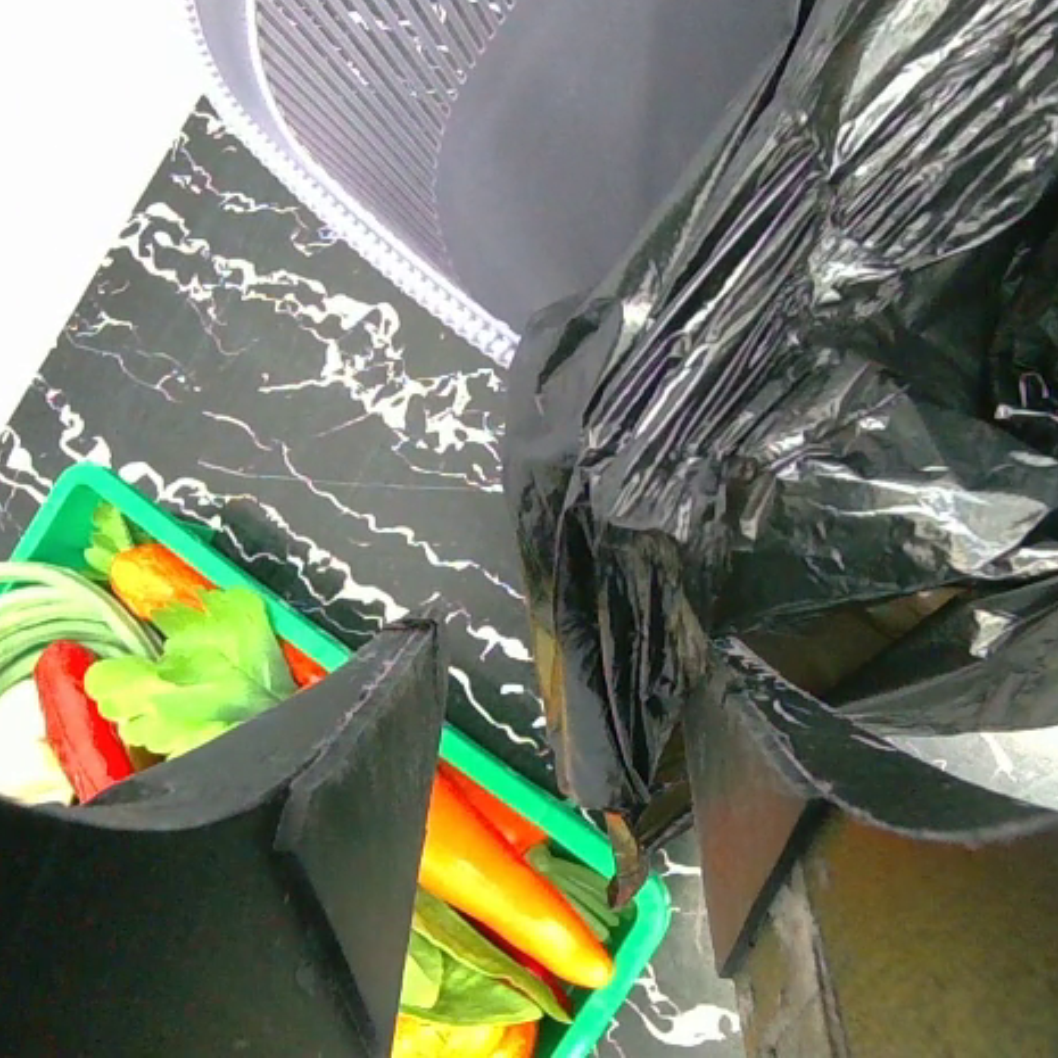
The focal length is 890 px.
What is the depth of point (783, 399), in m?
0.116
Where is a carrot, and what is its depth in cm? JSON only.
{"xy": [472, 870], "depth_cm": 35.5}
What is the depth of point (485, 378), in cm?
47.1
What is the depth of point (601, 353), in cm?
11.3
